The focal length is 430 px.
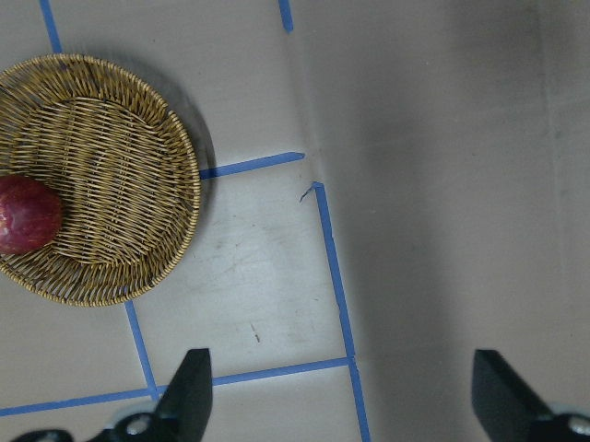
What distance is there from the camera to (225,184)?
0.450 m

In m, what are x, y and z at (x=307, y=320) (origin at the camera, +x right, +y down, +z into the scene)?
(0.009, 0.112, 0.473)

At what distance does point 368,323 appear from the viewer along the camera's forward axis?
470 mm

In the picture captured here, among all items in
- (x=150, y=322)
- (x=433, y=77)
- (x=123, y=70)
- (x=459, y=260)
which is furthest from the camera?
(x=150, y=322)

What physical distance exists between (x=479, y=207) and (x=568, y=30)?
187mm

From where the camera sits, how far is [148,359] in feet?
1.611

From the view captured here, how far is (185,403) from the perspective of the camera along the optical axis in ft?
0.384

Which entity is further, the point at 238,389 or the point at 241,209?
the point at 238,389

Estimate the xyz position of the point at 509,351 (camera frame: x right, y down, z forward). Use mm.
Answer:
(231, 144, 467)

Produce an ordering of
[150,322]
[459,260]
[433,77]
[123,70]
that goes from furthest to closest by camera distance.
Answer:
[150,322] → [459,260] → [433,77] → [123,70]

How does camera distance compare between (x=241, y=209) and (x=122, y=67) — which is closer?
(x=122, y=67)

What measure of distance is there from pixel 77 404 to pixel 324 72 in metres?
0.476

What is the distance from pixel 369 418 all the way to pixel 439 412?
80mm

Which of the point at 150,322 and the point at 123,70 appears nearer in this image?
the point at 123,70

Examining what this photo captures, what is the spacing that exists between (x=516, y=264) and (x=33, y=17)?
56.0 centimetres

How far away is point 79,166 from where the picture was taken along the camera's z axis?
1.472 feet

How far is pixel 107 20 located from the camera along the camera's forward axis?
426 millimetres

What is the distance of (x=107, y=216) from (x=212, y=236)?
4.49 inches

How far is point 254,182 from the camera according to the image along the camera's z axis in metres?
0.449

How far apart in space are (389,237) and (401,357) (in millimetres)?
139

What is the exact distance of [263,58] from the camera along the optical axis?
0.426m

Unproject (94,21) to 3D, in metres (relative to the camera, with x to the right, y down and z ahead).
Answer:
(-0.206, -0.200, 0.427)

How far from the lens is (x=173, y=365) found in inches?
19.32
